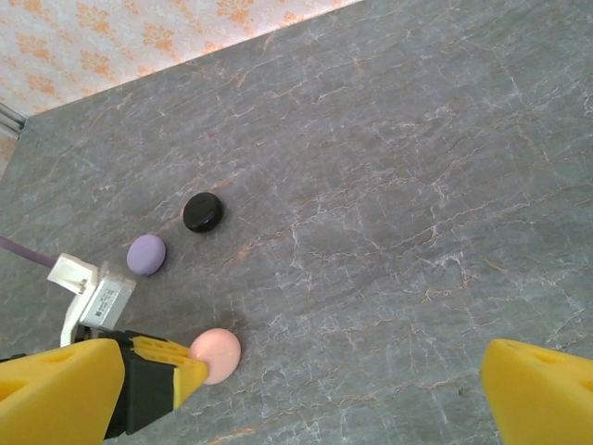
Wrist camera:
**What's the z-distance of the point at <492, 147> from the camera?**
about 33.2 centimeters

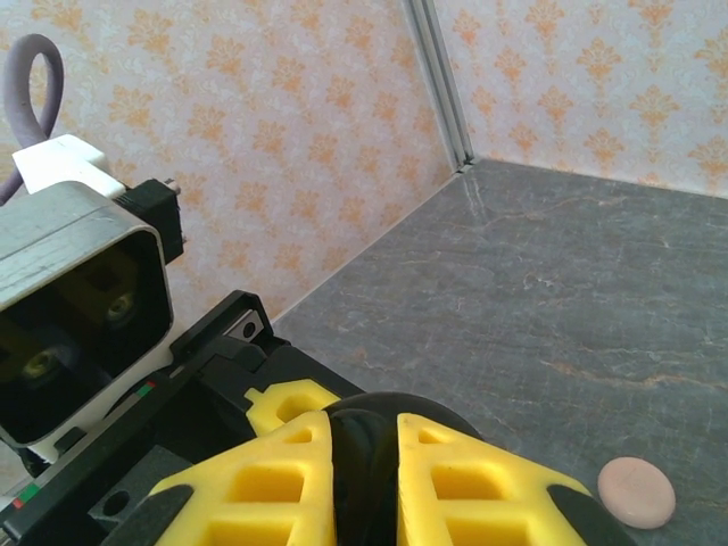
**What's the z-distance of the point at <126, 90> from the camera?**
about 55.6 centimeters

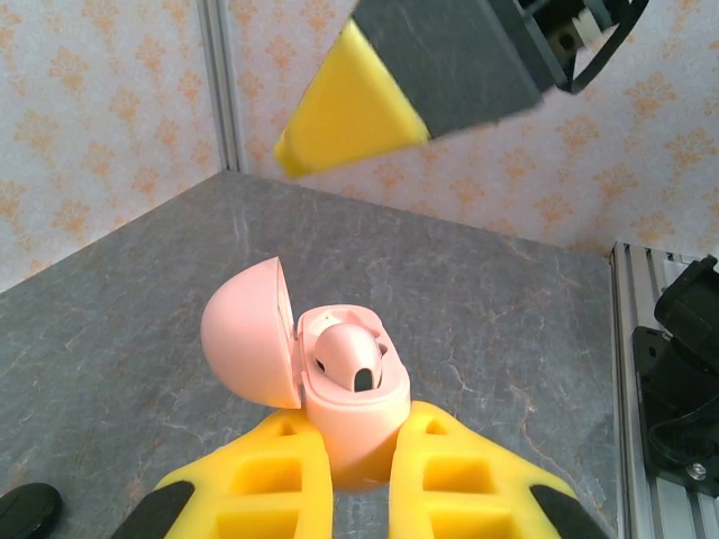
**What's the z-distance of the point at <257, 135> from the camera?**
about 87.1 centimeters

